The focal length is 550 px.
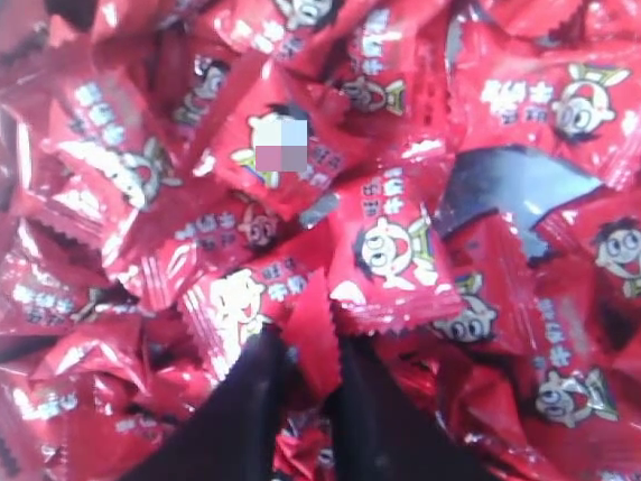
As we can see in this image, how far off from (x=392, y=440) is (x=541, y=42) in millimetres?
77

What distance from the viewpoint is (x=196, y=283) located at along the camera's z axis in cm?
12.4

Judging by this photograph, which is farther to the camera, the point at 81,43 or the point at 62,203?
the point at 62,203

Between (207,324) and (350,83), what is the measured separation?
0.206ft

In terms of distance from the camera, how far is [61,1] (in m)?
0.115

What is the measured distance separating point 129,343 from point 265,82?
0.067m

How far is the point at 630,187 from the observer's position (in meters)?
0.110

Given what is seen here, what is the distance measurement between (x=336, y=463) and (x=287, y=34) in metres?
0.083

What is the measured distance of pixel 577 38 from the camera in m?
0.102

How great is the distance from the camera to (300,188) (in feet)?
0.371

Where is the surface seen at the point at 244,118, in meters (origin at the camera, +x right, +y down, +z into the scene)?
(-0.015, -0.024, 0.106)

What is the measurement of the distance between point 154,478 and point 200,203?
0.203 ft

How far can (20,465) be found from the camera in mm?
143

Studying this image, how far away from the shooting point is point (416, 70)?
113 mm

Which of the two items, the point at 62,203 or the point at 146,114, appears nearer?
the point at 146,114

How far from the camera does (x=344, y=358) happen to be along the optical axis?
10.4 centimetres

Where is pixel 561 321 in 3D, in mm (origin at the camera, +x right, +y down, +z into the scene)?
(51, 17, 118)

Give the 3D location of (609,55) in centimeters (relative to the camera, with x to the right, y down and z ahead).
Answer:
(5.1, -3.3, 9.9)

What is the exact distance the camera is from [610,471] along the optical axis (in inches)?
4.57
